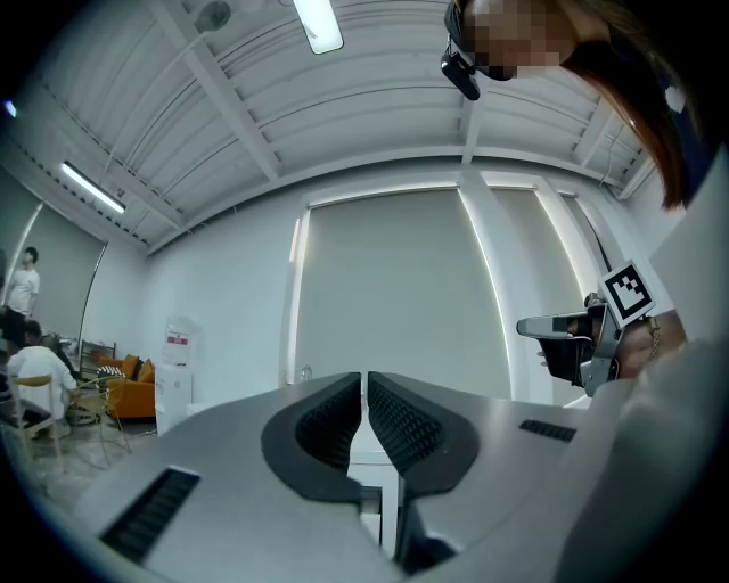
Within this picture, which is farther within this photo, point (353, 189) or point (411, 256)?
point (353, 189)

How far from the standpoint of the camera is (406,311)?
1.240m

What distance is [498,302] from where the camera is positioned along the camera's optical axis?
44.67 inches

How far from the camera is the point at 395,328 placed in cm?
121.0

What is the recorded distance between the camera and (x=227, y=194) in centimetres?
171.6

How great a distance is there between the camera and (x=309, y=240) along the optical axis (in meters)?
1.631

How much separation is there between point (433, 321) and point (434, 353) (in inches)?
8.90

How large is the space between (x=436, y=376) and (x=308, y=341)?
981 mm

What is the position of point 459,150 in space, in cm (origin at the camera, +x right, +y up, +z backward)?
(94.1, 137.0, -129.6)

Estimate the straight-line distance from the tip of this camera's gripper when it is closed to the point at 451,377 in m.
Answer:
1.218

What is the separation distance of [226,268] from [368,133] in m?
1.997

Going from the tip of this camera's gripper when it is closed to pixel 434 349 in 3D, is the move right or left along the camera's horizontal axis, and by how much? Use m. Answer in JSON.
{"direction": "right", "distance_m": 0.481}

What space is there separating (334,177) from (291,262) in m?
1.064

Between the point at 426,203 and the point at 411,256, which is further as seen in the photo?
the point at 426,203

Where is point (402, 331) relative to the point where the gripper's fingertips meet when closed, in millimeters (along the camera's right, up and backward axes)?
(266, -252, -1082)

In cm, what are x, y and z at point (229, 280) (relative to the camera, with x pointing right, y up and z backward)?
(-134.9, 8.7, -146.9)

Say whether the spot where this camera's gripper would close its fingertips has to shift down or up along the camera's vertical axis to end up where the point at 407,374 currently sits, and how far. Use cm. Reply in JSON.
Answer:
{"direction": "down", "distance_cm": 52.6}

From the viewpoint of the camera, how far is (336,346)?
1234 millimetres

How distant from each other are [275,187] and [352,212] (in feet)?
3.056

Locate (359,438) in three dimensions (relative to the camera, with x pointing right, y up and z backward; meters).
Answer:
(-0.032, -0.996, -0.931)

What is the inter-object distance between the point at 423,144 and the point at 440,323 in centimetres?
168.5

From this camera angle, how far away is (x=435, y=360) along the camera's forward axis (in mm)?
1084

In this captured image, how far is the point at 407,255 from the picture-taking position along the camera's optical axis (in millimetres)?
1394

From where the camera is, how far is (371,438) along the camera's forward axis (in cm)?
91.4
